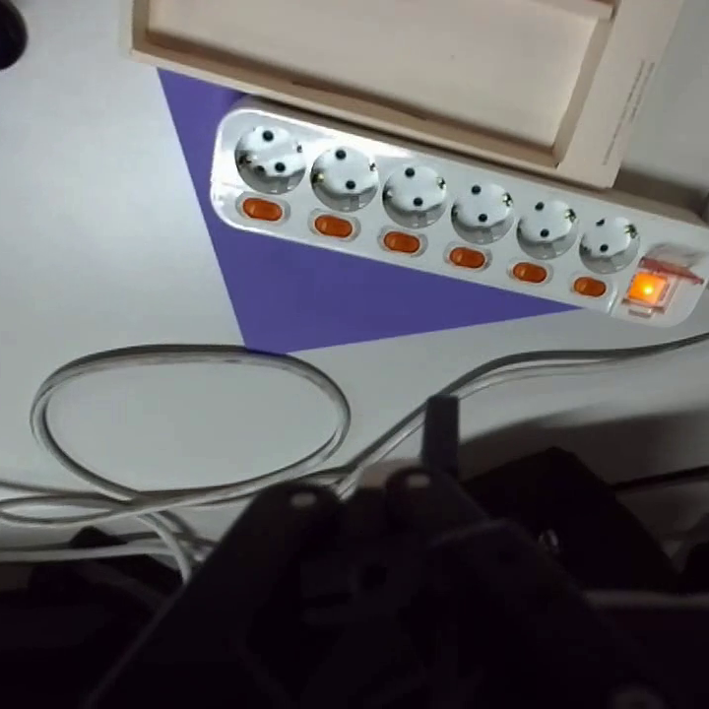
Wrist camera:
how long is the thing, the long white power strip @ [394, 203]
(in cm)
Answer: 30.4 cm
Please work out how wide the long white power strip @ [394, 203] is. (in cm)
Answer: 7.3 cm
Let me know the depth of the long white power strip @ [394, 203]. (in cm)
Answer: 44.3 cm
